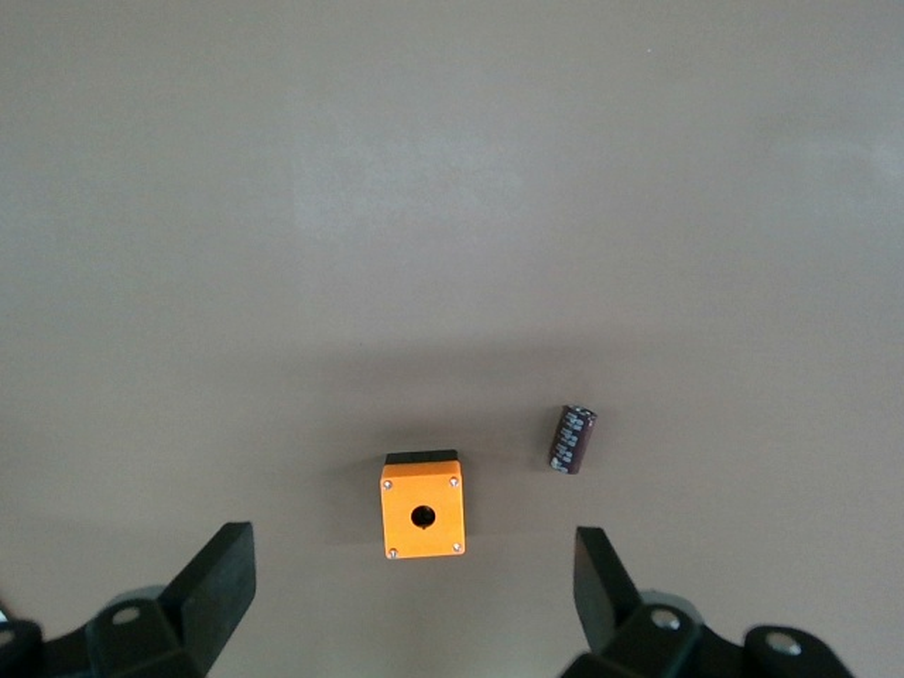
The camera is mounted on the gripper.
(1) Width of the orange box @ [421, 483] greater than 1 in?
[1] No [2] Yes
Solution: 2
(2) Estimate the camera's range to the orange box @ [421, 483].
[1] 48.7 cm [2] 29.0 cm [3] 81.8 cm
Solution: 1
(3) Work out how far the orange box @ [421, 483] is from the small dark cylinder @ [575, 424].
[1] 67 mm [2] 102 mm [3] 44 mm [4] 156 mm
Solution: 4
